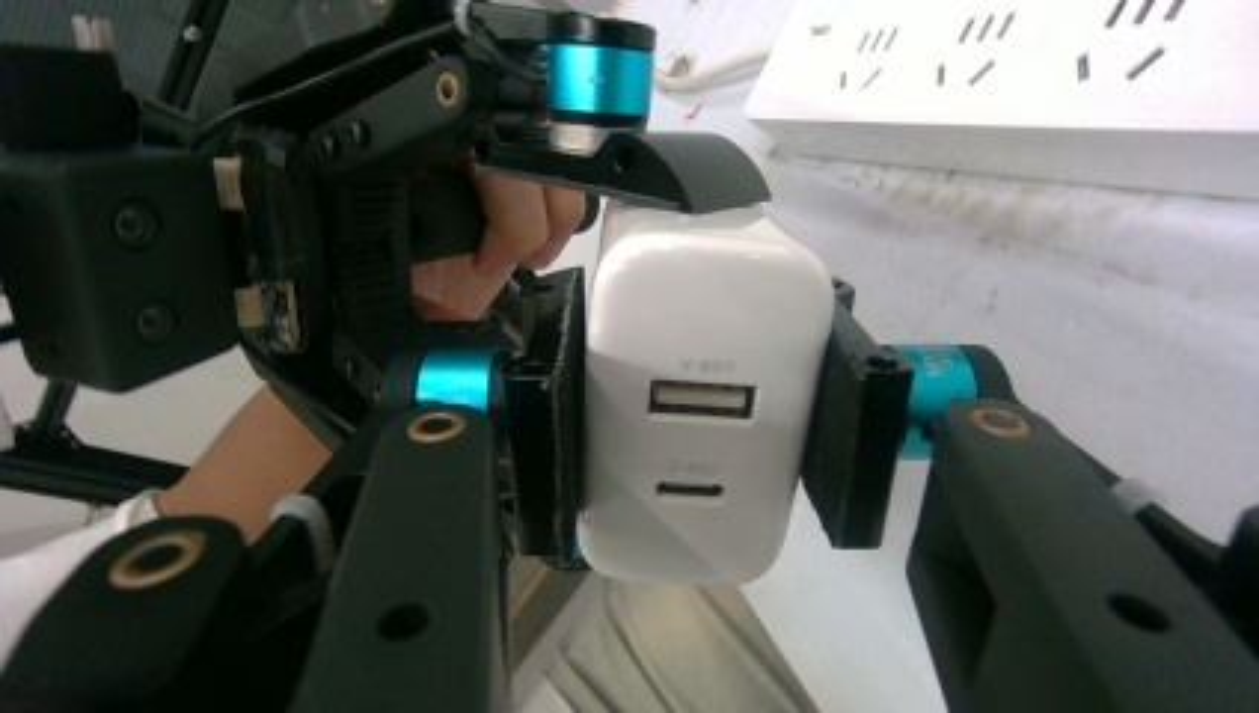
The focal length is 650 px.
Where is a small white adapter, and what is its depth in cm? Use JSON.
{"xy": [711, 295], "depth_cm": 7.2}
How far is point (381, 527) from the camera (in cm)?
5.9
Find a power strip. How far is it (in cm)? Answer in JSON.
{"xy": [1094, 93], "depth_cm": 15.2}
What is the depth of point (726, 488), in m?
0.081
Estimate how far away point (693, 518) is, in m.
0.083
